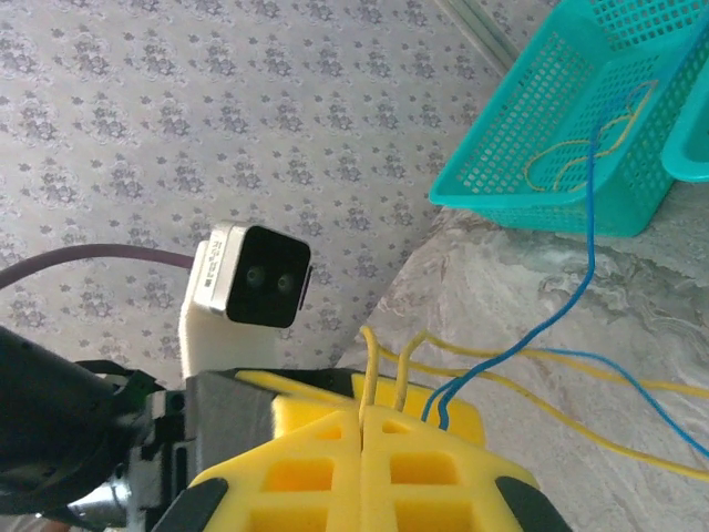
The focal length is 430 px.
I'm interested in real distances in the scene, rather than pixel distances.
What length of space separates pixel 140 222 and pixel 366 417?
0.653m

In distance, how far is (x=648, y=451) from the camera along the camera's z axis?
0.296m

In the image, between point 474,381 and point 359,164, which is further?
point 359,164

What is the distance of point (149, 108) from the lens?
626 mm

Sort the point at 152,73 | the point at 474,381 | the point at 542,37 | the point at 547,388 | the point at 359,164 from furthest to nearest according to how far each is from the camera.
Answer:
the point at 359,164 → the point at 152,73 → the point at 542,37 → the point at 474,381 → the point at 547,388

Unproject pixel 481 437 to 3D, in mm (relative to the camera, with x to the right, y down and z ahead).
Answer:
(47, 64, 161)

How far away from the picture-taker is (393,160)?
77.2 centimetres

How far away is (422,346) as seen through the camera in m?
0.566

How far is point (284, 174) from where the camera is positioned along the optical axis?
708mm

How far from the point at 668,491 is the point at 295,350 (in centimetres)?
57.2

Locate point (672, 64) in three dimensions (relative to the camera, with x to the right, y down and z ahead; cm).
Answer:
(25.0, -15.9, 33.8)

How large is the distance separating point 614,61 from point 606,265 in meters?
0.343

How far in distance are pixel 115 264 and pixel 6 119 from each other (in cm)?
23.2

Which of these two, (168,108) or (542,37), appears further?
(168,108)

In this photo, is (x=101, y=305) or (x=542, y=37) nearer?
(x=542, y=37)

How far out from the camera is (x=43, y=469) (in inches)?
6.71

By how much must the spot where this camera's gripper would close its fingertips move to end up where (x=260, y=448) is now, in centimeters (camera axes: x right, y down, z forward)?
(-1.7, -0.4, -2.0)

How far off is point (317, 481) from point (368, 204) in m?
0.710

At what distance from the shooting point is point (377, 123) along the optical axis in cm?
75.1

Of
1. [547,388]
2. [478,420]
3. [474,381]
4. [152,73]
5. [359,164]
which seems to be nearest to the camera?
[478,420]

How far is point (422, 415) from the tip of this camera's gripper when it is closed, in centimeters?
8.3

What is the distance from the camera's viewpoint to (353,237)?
766 mm

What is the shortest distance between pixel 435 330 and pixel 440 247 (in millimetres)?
163

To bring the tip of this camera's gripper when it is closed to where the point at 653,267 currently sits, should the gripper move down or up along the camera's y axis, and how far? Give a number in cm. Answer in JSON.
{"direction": "up", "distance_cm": 3.4}

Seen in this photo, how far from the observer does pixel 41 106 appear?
58.1 centimetres

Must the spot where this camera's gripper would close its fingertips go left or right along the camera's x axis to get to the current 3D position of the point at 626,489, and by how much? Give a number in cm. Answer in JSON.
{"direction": "right", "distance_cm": 18.4}

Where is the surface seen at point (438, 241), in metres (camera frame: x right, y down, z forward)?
(0.132, -0.041, 0.695)
